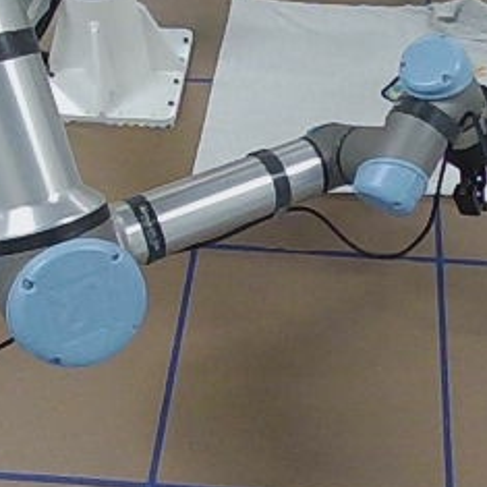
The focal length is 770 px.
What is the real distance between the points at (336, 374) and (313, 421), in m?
0.082
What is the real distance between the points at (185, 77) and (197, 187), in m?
0.678
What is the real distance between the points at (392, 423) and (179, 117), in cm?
70.2
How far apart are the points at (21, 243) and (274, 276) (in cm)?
62.7
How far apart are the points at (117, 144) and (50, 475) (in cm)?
62.0
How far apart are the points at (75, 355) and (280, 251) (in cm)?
62.5
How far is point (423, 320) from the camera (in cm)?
117.5
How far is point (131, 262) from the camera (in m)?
0.656
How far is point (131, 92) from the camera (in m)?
1.442
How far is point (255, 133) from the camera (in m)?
1.417
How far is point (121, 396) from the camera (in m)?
1.100
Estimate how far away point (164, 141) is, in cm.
138.9
